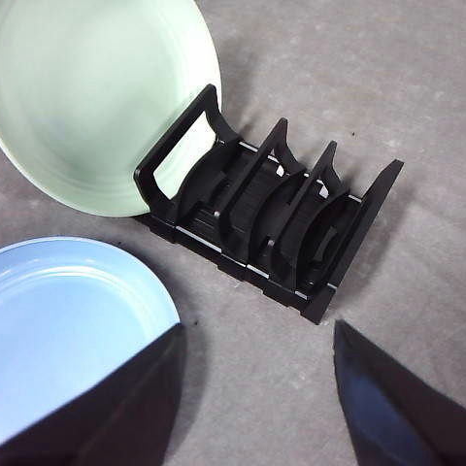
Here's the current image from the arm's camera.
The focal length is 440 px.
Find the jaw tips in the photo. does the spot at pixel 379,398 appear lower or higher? Lower
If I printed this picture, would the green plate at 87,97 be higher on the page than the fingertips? Yes
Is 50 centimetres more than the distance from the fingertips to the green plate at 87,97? Yes
